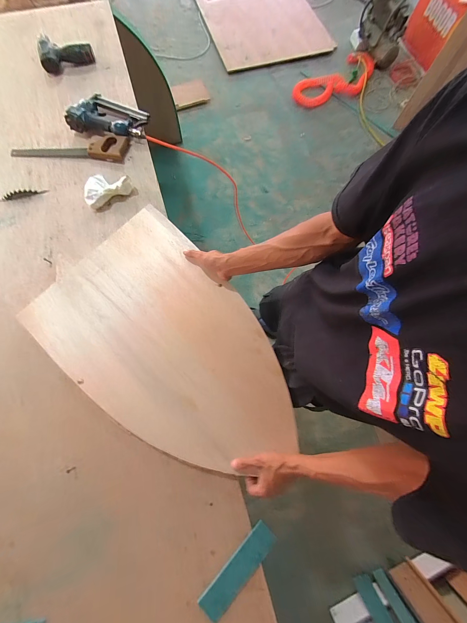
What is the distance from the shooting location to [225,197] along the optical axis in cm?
174.3

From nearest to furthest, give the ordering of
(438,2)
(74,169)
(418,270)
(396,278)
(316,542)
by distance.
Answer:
(418,270), (396,278), (74,169), (316,542), (438,2)

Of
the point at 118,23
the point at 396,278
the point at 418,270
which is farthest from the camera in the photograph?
the point at 118,23

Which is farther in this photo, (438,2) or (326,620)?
(438,2)

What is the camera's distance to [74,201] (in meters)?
0.762

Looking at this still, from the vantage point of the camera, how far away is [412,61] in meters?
1.818

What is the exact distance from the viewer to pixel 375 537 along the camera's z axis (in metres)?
1.225

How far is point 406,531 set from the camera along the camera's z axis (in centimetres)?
29.4

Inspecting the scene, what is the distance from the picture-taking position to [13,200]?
2.493 ft

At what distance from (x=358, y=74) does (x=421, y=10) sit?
1.492 feet

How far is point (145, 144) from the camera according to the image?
0.833 metres

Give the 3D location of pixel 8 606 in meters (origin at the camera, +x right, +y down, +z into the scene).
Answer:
(-0.457, 0.598, 0.493)

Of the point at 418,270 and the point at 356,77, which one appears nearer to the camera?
the point at 418,270

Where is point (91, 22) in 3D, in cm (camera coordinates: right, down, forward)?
(-59.6, -121.4, 101.9)

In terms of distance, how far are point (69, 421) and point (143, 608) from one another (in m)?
0.418

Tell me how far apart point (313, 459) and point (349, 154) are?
6.564 ft

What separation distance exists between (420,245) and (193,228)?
5.323ft

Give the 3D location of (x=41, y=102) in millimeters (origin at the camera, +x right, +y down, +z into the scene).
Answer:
(-693, -756, 877)

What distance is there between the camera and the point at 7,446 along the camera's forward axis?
0.570m

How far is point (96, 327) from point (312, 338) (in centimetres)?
52.9

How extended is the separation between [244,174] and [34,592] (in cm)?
208.3

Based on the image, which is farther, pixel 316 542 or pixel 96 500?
pixel 316 542

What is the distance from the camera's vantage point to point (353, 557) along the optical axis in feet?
4.029
